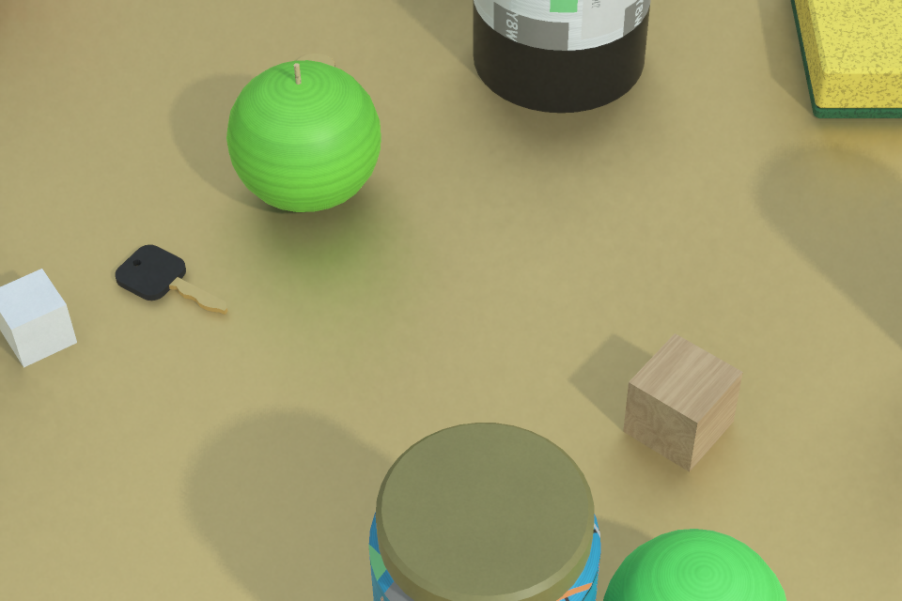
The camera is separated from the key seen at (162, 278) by 73.5 cm.
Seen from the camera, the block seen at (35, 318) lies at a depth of 69.1 cm.
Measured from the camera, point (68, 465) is 67.2 cm away.
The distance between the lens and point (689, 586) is 55.4 cm.
